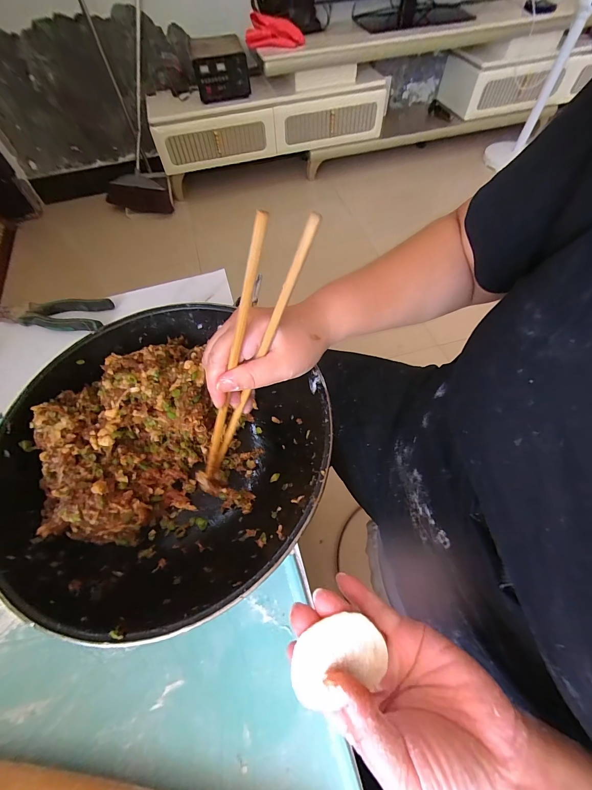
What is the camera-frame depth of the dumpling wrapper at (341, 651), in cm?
17.0
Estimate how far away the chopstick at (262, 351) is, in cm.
25.0
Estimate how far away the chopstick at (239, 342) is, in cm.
24.4
